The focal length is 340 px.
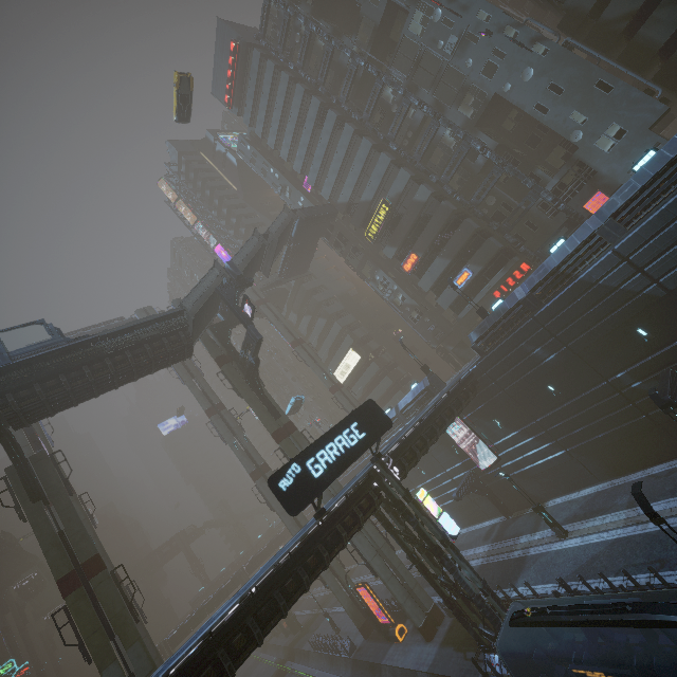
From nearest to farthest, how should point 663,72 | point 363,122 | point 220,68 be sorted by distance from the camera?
1. point 663,72
2. point 363,122
3. point 220,68

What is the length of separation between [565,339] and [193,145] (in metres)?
78.6

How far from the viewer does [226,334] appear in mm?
33125

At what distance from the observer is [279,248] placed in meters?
42.1

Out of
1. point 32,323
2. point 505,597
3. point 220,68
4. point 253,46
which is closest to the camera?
point 505,597

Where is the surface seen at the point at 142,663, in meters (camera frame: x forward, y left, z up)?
(18.86, 10.93, -18.12)

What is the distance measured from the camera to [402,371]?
5369cm

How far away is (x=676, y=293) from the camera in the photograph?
18359 millimetres

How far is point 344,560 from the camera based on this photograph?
5988 centimetres

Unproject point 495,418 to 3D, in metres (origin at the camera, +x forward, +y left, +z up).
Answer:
(28.75, -13.34, -6.78)

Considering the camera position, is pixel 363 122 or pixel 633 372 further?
pixel 363 122

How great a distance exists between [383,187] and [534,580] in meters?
37.6

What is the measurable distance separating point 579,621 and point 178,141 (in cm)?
8904

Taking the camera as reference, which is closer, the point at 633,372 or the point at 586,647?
the point at 586,647

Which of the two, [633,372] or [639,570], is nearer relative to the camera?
[639,570]

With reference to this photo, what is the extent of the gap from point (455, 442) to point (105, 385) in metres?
29.8

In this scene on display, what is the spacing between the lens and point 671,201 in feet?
56.1

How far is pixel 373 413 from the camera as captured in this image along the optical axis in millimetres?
19469

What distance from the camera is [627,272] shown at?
63.1 feet

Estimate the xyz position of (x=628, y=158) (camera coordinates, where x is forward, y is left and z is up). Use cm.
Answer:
(2645, -2269, 1409)

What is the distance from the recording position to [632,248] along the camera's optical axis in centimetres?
1873

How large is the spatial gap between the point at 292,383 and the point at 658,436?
64086 millimetres

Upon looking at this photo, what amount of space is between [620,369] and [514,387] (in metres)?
6.70
